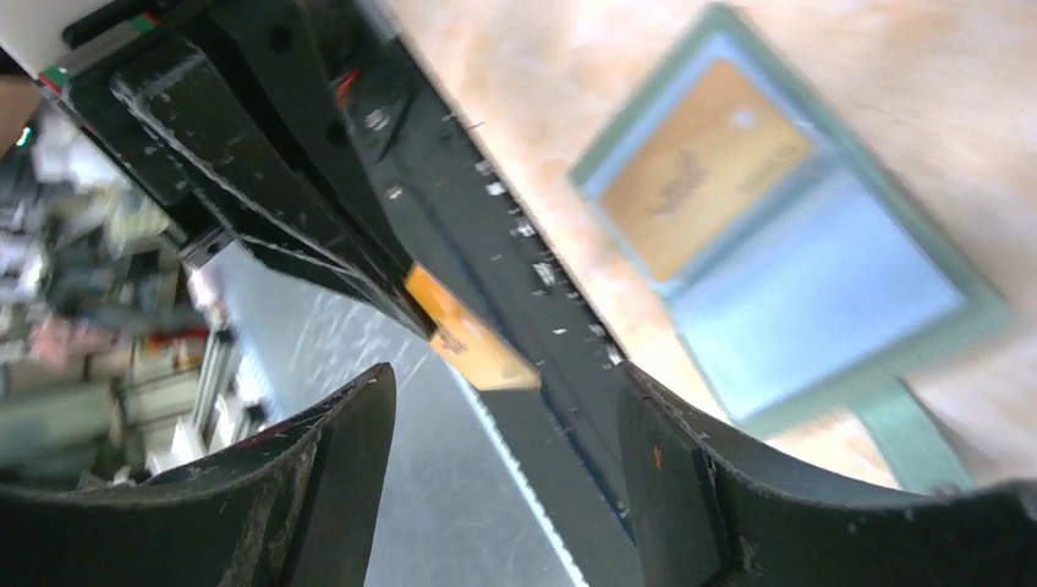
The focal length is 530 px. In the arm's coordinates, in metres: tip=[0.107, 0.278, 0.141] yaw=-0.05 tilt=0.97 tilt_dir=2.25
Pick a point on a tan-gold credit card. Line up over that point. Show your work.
Tan-gold credit card: at (466, 343)
Going straight down, the gripper lands at: (697, 304)
Error right in the image ≈ -0.040 m
Error up in the image ≈ -0.005 m
Image right, in the arm's axes = (cos(yaw), sin(yaw)) = (cos(-0.05), sin(-0.05)) = (0.999, -0.050)
Image up, in the arm's axes = (-sin(yaw), cos(yaw)) = (0.050, 0.999)
Move = error right · image right + error up · image up = -0.040 · (0.999, -0.050) + (-0.005) · (0.050, 0.999) = (-0.040, -0.003) m
Target = tip + move = (0.107, 0.278) + (-0.040, -0.003) = (0.067, 0.275) m
Length of the move = √((-0.040)² + (-0.003)²) = 0.040 m
Lined up before moving (within 0.02 m)? 0.040 ≥ 0.02, so no
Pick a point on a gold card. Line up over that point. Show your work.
Gold card: at (725, 147)
Going straight down, the gripper lands at: (697, 304)
Error right in the image ≈ 0.008 m
Error up in the image ≈ 0.067 m
Image right, in the arm's axes = (cos(yaw), sin(yaw)) = (cos(-0.05), sin(-0.05)) = (0.999, -0.050)
Image up, in the arm's axes = (-sin(yaw), cos(yaw)) = (0.050, 0.999)
Move = error right · image right + error up · image up = 0.008 · (0.999, -0.050) + 0.067 · (0.050, 0.999) = (0.011, 0.067) m
Target = tip + move = (0.107, 0.278) + (0.011, 0.067) = (0.118, 0.345) m
Length of the move = √(0.011² + 0.067²) = 0.068 m
Lined up before moving (within 0.02 m)? 0.068 ≥ 0.02, so no
